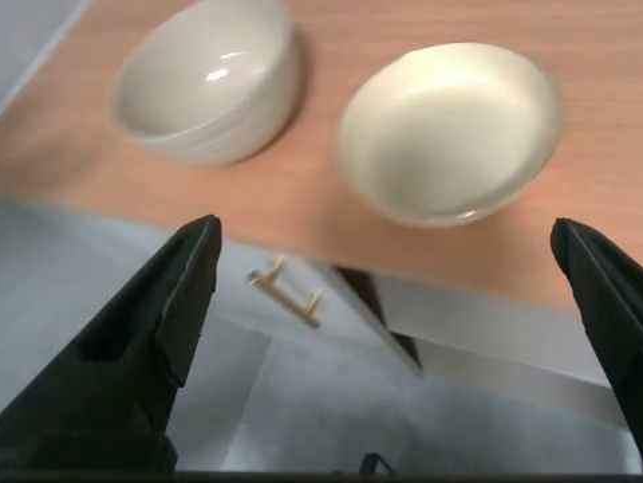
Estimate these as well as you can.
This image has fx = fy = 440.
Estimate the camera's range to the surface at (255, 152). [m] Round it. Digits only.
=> 0.37
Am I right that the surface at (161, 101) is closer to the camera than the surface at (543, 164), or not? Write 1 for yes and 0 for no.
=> 0
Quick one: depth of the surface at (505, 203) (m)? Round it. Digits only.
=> 0.26
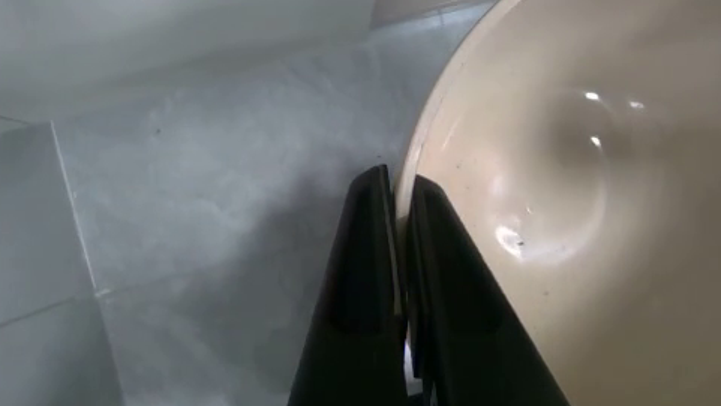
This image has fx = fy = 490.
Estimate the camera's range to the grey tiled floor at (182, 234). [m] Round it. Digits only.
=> 0.66
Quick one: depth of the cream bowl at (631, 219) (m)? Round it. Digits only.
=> 0.16
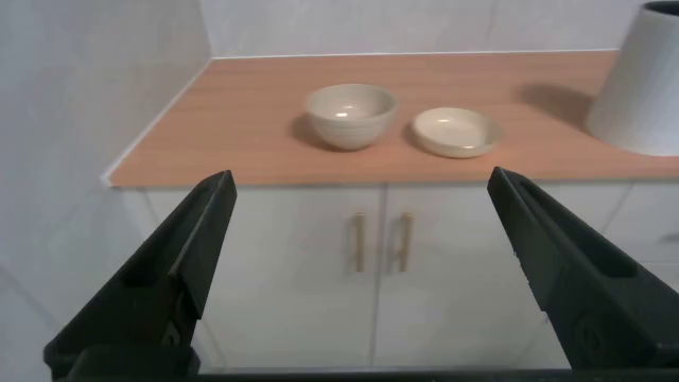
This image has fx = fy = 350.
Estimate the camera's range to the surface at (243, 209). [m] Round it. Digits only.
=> 0.53
